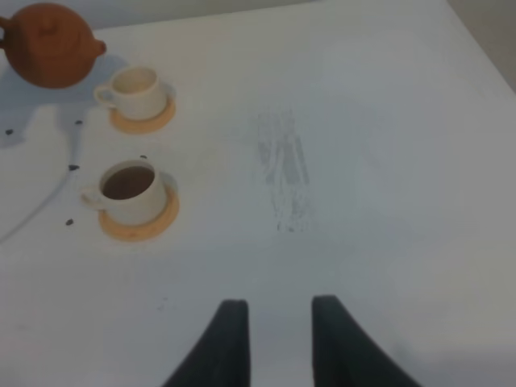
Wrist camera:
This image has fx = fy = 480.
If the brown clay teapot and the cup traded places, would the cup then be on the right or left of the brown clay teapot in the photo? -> left
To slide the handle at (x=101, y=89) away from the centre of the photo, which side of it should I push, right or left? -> right
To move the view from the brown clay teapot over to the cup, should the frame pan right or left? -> right
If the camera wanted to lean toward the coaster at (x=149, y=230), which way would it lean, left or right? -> left
